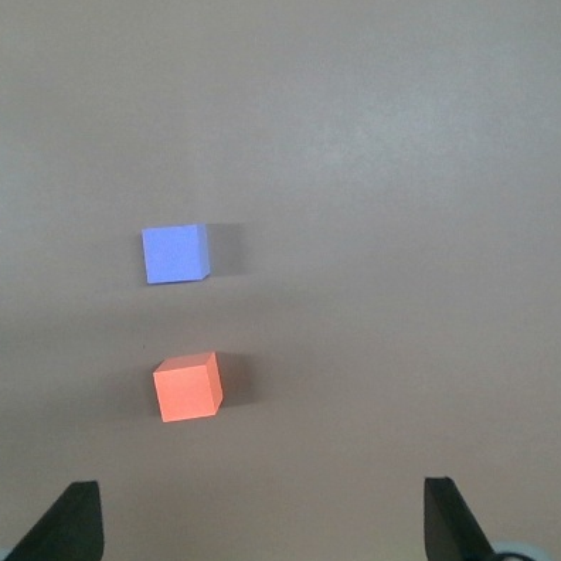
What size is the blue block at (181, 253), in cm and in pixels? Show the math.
True size ≈ 6.7 cm
Edges: (145, 256), (207, 251)
Apparent size = √((207 - 145)² + (256 - 251)²) = 62 px
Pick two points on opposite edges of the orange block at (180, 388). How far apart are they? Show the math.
True size ≈ 7.2 cm
Edges: (157, 392), (220, 382)
Apparent size = √((220 - 157)² + (392 - 382)²) = 64 px
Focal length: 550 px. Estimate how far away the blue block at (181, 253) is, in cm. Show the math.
Distance from the camera = focal length · true size / apparent size = 550 · 6.7 / 62 = 59.4 cm
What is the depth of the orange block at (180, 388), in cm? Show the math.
Distance from the camera = focal length · true size / apparent size = 550 · 7.2 / 64 = 61.9 cm
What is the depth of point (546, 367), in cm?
67.5
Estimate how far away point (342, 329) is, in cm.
67.2
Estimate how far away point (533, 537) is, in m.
0.71
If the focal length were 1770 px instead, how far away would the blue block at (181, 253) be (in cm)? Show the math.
Distance from the camera = focal length · true size / apparent size = 1770 · 6.7 / 62 = 191.3 cm
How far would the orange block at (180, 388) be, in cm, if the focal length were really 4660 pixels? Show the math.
Distance from the camera = focal length · true size / apparent size = 4660 · 7.2 / 64 = 524.2 cm
